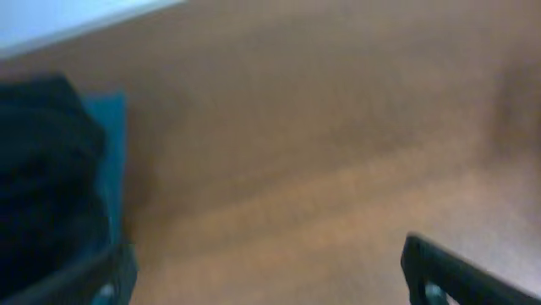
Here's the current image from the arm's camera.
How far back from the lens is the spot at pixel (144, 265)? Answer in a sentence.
The spot at pixel (144, 265) appears at a camera distance of 0.293 meters.
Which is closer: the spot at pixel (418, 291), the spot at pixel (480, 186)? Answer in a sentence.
Between the spot at pixel (418, 291) and the spot at pixel (480, 186), the lens is nearest to the spot at pixel (418, 291).
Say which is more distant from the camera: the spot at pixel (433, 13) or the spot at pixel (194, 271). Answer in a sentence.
Between the spot at pixel (194, 271) and the spot at pixel (433, 13), the one that lies farther from the camera is the spot at pixel (433, 13).
